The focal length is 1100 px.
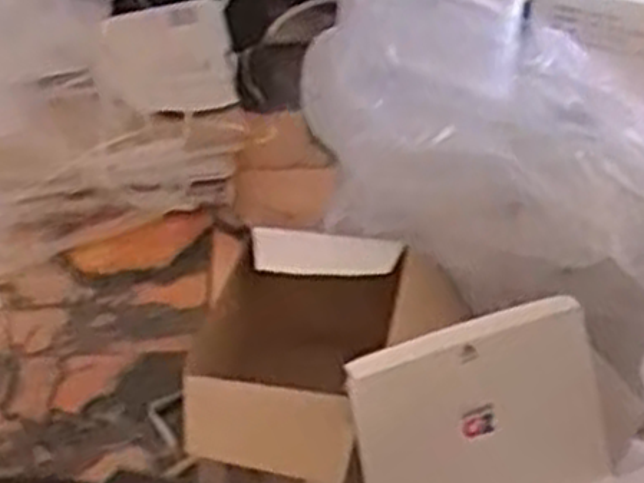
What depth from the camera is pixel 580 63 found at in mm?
1017

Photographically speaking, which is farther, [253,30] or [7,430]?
[253,30]

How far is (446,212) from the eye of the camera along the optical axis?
117.4 cm

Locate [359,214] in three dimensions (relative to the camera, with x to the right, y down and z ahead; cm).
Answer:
(4.2, -3.1, 123.1)

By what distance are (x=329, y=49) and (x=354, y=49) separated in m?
0.066

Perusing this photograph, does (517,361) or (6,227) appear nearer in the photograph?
(517,361)

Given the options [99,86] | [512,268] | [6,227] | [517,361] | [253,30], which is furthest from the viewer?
[253,30]

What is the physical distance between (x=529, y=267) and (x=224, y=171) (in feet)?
1.799

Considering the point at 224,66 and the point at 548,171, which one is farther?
the point at 224,66

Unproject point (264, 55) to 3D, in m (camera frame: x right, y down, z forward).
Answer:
(-0.097, -0.317, 1.862)

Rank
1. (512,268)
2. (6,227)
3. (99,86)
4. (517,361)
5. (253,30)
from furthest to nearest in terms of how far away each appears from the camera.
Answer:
(253,30)
(99,86)
(6,227)
(512,268)
(517,361)

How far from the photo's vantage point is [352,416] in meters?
1.016

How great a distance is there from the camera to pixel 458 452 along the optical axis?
1069 mm

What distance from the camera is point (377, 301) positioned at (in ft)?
3.827

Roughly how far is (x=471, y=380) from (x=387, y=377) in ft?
0.275

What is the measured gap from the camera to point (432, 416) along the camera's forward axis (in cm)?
106.0

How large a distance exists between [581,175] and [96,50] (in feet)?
2.847

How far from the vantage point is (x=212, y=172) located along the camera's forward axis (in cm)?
155.3

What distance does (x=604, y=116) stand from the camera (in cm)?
102.2

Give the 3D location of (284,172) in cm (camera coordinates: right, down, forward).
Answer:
(-5.5, -10.1, 161.1)

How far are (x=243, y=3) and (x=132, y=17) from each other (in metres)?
0.228

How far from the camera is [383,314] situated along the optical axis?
116.8 cm

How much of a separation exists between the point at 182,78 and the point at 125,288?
393 millimetres
